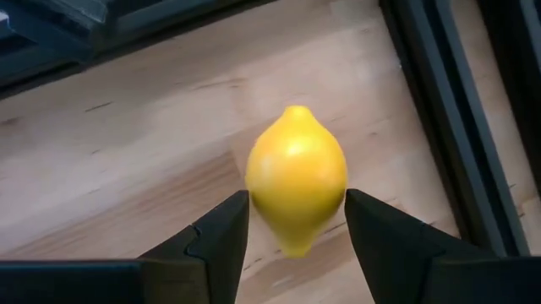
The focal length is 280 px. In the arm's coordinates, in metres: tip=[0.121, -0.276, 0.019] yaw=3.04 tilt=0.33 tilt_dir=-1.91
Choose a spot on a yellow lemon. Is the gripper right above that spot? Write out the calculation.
Yellow lemon: at (296, 172)
Spot straight below the gripper: (302, 198)
Offset right in the picture ≈ -0.003 m
Offset up in the picture ≈ 0.011 m
Picture right, in the arm's axes = (cos(yaw), sin(yaw)) = (cos(3.04), sin(3.04)) = (-0.995, 0.101)
Picture up, in the arm's axes = (-sin(yaw), cos(yaw)) = (-0.101, -0.995)
Move = offset right * picture right + offset up * picture up = -0.003 * (-0.995, 0.101) + 0.011 * (-0.101, -0.995) = (0.002, -0.011) m
Target = tip + move = (0.121, -0.276) + (0.002, -0.011) = (0.123, -0.287) m
Distance to move = sqrt(0.002^2 + (-0.011)^2) = 0.011 m
Lined up (within 0.02 m)? 0.011 < 0.02, so yes
